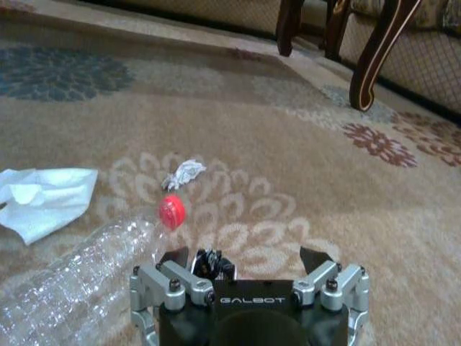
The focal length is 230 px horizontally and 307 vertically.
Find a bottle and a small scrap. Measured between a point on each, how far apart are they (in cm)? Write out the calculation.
Bottle: at (79, 277), depth ≈ 21.3 cm
Small scrap: at (183, 174), depth ≈ 38.2 cm
Difference across the image ≈ 9.5 cm
Depth difference = 38.2 - 21.3 = 16.9 cm
Straight-line distance = √(difference across the image² + depth difference²) = √(9.5² + 16.9²) = 19.4 cm
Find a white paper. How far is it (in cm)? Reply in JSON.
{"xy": [43, 199], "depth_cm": 25.6}
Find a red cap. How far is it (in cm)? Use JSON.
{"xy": [171, 210], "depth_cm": 27.9}
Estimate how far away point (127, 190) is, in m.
0.348
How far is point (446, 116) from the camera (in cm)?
107.1
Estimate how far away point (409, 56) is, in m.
1.188
